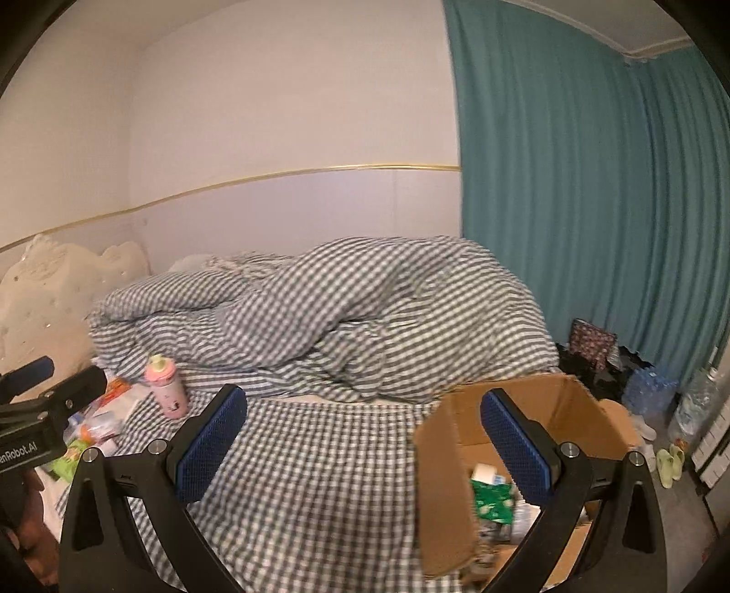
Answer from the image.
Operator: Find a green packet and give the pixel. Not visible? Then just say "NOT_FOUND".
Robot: column 493, row 497
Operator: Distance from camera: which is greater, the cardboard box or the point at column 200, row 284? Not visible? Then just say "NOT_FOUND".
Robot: For the cardboard box versus the point at column 200, row 284, the deeper object is the point at column 200, row 284.
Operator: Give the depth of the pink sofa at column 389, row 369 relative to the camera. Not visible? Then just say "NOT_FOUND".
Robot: NOT_FOUND
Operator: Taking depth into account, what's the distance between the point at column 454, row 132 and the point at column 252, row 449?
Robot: From the point at column 454, row 132 to the point at column 252, row 449 it is 58.3in.
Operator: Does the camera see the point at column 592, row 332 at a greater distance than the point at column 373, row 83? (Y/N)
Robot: Y
